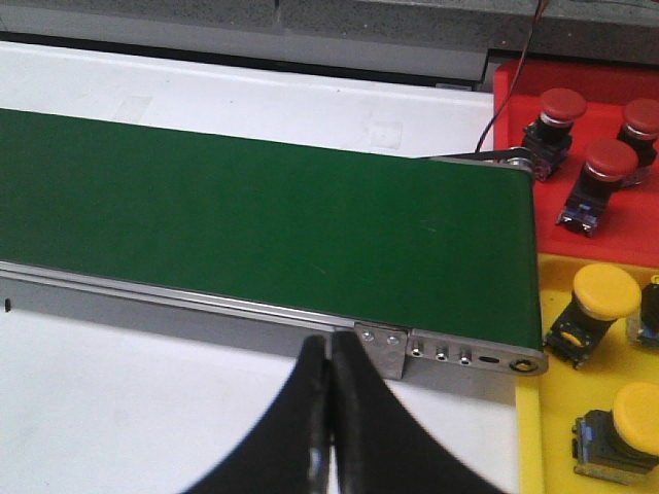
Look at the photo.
depth of the point at (46, 352)
Use cm. Tell me briefly. Answer: Roughly 38.2 centimetres.
is the point at (539, 346) more distant from the lens than the point at (160, 385) Answer: no
Say the depth of the point at (359, 390). Use cm. Tell me briefly. Answer: Somewhere near 8.8 centimetres.
Which of the two, the point at (352, 347) or the point at (187, 378), is further from the camera? Tell me briefly. Answer: The point at (187, 378) is the more distant one.
How far is the point at (46, 300) from me, looking through this camera in cm? Tell me briefly. Answer: About 41.2 centimetres.
how far between the point at (46, 300) and the point at (352, 347)
Use cm. Tell me briefly. Answer: Best guess: 38.3 centimetres.
